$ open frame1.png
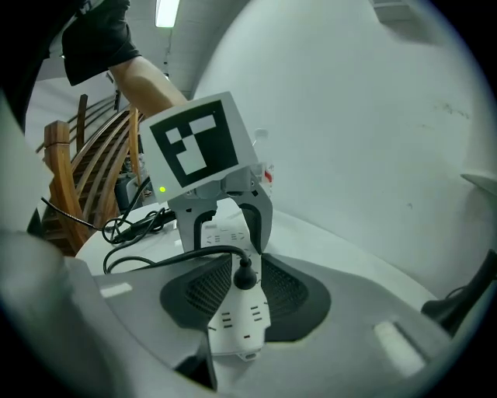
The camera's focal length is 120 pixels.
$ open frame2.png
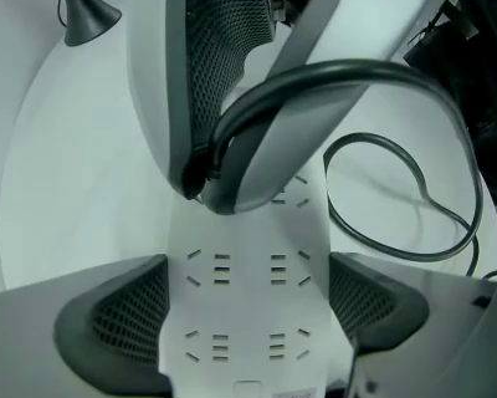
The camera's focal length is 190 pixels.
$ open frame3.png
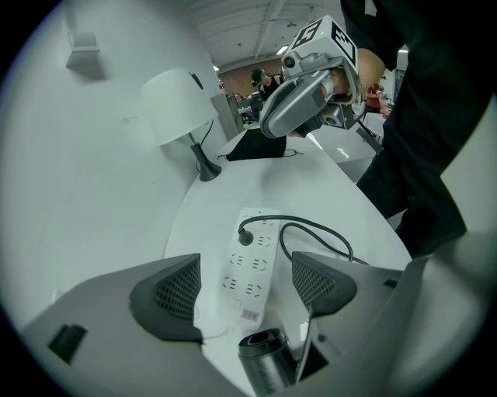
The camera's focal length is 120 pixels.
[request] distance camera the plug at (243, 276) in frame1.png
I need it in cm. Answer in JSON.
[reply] {"estimate_cm": 10.7}
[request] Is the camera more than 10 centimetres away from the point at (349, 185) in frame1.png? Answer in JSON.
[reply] {"estimate": true}
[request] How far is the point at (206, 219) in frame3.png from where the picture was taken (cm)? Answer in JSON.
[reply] {"estimate_cm": 30.8}
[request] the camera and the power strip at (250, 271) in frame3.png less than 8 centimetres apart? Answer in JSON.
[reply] {"estimate": false}
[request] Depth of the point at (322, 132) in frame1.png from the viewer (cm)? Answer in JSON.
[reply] {"estimate_cm": 23.2}
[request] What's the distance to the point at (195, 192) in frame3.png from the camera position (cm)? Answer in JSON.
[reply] {"estimate_cm": 39.9}
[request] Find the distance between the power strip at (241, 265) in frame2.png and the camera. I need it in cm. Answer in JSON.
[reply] {"estimate_cm": 9.8}
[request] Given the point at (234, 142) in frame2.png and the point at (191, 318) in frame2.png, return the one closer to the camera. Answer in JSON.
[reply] {"estimate": "point at (234, 142) in frame2.png"}
